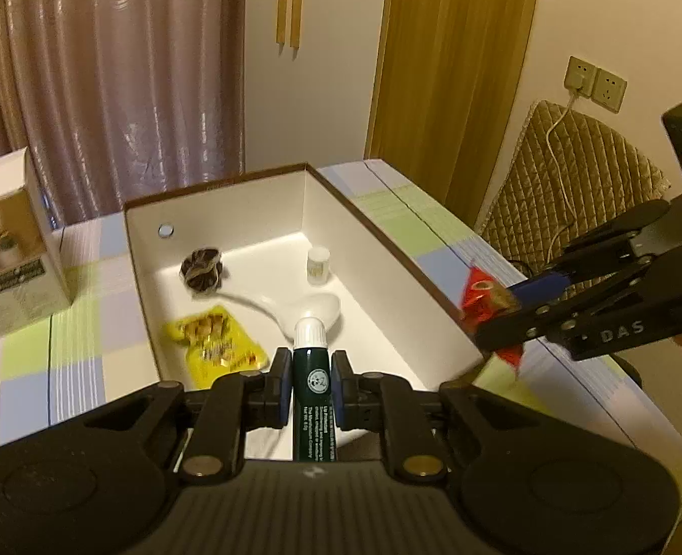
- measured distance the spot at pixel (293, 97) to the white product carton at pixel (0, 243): 33.6 inches
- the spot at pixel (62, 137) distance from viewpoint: 40.0 inches
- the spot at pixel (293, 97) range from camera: 37.5 inches
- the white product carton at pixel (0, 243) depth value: 10.9 inches
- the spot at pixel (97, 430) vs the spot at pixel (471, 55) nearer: The spot at pixel (97, 430)
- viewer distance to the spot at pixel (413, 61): 25.9 inches
